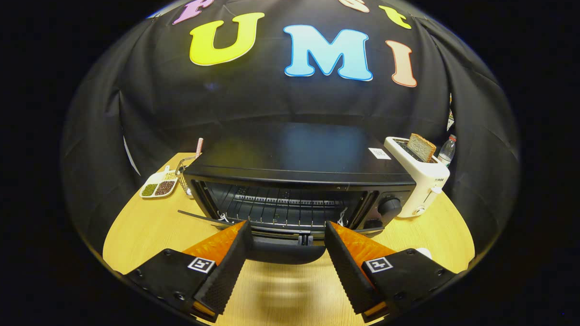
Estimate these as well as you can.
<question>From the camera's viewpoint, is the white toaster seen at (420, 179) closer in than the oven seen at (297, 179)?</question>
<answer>no</answer>
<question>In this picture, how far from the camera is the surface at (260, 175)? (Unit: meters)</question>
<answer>0.189</answer>
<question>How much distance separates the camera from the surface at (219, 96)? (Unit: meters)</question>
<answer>0.483</answer>
